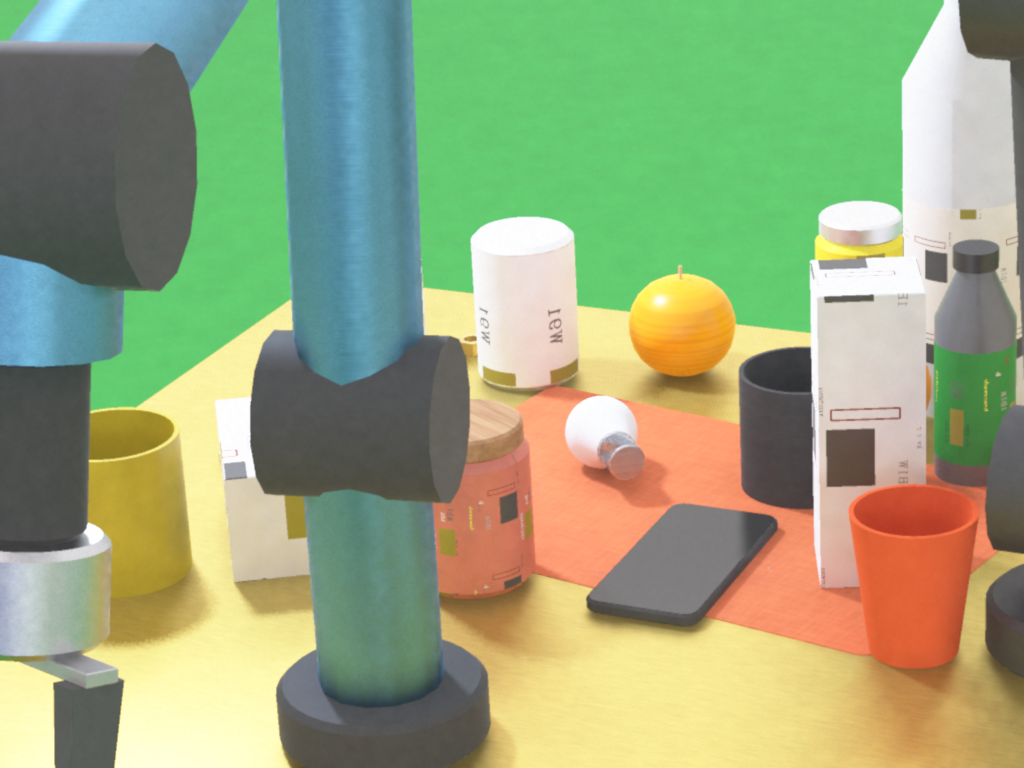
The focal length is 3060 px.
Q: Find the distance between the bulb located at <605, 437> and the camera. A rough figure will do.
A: 2.0 meters
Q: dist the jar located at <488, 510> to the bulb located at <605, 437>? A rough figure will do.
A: 0.2 meters
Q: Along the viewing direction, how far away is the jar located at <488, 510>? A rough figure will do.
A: 1.9 meters
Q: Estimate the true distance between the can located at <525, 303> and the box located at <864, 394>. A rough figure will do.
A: 0.4 meters
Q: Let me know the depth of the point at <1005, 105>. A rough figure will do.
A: 2.0 meters
